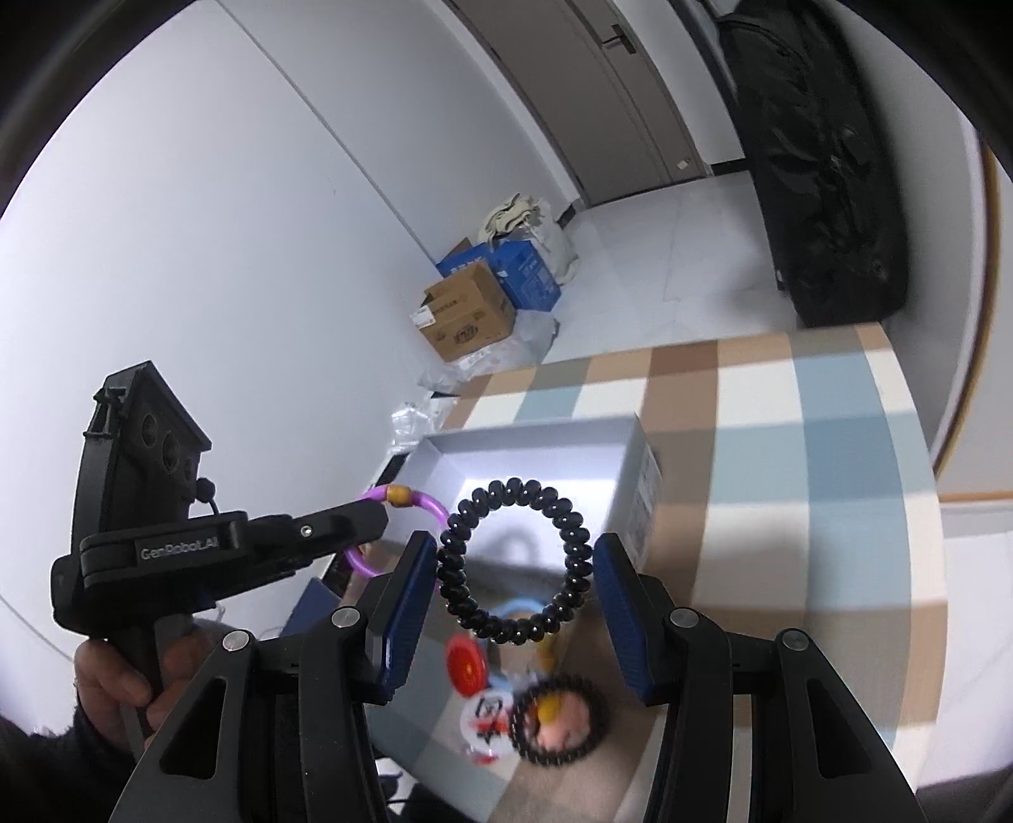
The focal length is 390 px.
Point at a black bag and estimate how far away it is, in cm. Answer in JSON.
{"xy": [817, 230], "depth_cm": 27.8}
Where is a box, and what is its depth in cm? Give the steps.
Location: (466, 313)
Edge pixels: (425, 337), (502, 291)
Span in pixels = √((502 - 425)² + (337 - 291)²) = 90 px
Real span ≈ 28.9 cm
Depth = focal length · real span / span in pixels = 390 · 28.9 / 90 = 125.2 cm
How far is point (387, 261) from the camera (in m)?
1.17
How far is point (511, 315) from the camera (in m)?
1.23
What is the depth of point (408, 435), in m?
1.18
